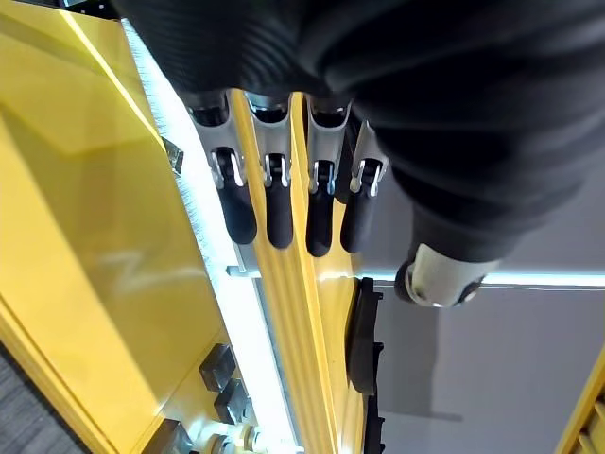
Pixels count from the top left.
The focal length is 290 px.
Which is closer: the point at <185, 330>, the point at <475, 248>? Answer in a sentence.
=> The point at <475, 248> is closer to the camera.
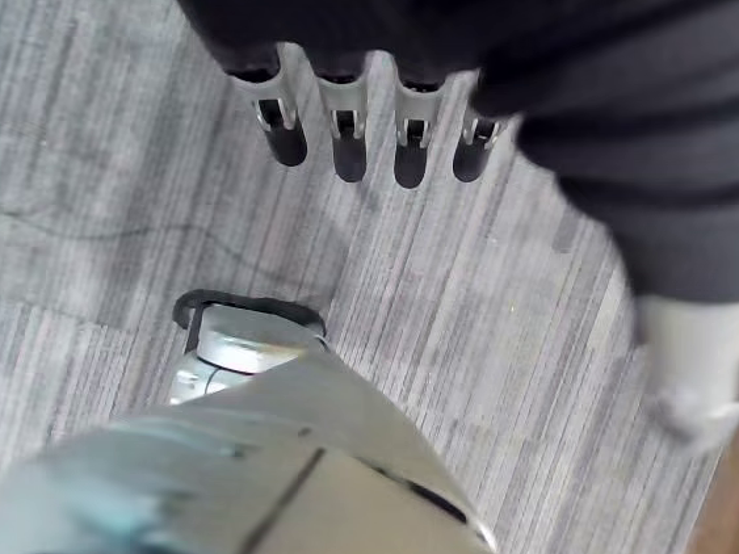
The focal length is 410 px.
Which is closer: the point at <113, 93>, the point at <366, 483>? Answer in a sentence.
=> The point at <366, 483> is closer to the camera.
